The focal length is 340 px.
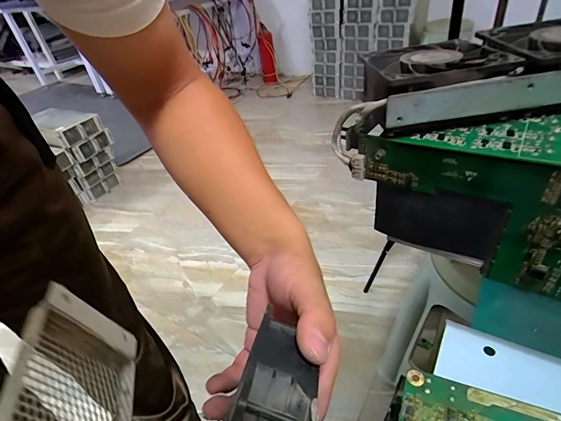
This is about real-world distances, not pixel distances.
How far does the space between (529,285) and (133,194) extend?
189.6 centimetres

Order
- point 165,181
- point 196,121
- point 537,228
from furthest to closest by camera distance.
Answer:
point 165,181 > point 196,121 > point 537,228

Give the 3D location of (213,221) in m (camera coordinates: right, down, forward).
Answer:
(-0.065, 0.011, 0.330)

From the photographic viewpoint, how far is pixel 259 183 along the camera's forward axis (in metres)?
0.326

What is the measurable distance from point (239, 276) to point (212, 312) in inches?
6.80

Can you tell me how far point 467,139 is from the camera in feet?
0.781

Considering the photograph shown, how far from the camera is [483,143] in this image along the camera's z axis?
230mm

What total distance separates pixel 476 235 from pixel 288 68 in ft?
9.031

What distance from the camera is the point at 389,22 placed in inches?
76.60

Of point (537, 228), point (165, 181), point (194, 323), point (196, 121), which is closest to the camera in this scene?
point (537, 228)

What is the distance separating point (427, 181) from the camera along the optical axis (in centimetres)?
26.3

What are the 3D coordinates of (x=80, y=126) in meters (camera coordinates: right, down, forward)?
(-0.944, -0.396, 1.605)

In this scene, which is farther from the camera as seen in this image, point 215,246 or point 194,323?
point 215,246

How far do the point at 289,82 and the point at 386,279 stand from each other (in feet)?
6.798

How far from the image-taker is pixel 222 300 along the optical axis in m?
1.220

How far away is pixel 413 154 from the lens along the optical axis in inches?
10.05

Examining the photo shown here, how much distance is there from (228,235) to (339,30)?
223.8 centimetres

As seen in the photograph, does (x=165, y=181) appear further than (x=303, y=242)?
Yes

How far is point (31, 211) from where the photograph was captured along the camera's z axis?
430 millimetres

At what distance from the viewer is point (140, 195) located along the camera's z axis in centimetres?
186.4

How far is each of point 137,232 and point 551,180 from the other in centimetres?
160.9

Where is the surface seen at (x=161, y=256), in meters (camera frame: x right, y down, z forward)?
(-0.503, 0.193, 1.433)

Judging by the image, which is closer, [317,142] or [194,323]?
[194,323]
